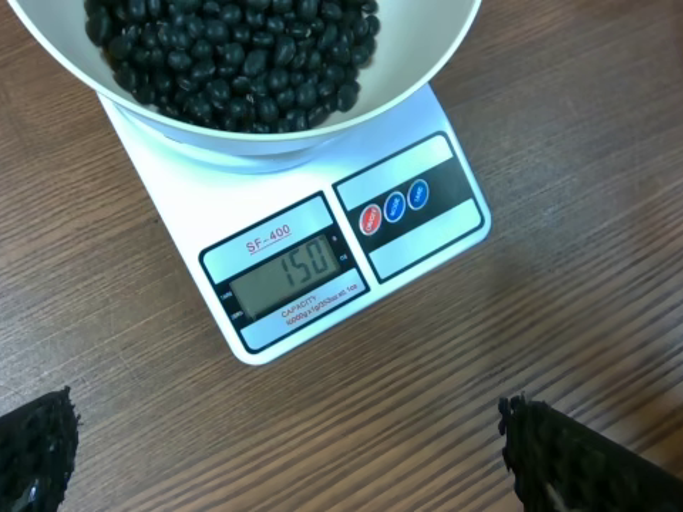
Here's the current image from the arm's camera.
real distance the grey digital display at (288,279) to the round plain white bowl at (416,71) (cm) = 10.8
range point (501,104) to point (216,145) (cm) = 19.3
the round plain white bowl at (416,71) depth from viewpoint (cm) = 16.8
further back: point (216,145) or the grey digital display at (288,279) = grey digital display at (288,279)
